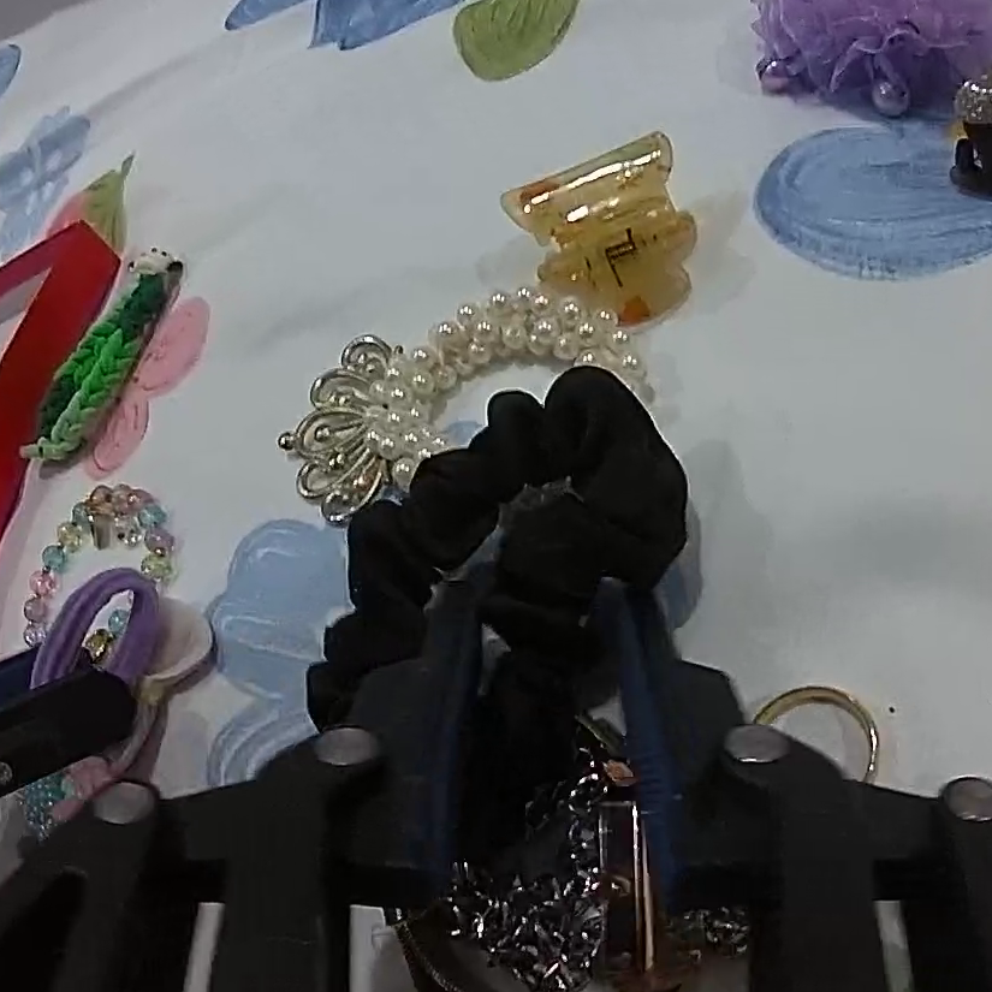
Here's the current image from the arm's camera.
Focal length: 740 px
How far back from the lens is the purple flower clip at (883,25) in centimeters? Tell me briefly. Along the camera's viewing axis, the purple flower clip at (883,25) is 16 cm out.
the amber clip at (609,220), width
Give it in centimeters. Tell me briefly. The amber clip at (609,220) is approximately 4 cm in width.
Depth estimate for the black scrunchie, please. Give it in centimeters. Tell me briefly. The black scrunchie lies at roughly 12 cm from the camera.
